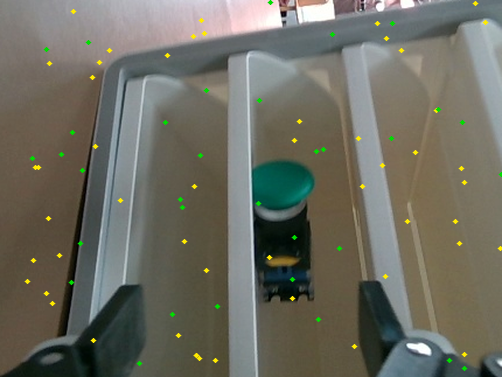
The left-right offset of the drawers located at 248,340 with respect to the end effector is 0.4 centimetres left.
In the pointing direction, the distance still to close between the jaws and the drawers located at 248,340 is 2.9 centimetres.
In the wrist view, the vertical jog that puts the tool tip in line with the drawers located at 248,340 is 3.3 centimetres down.
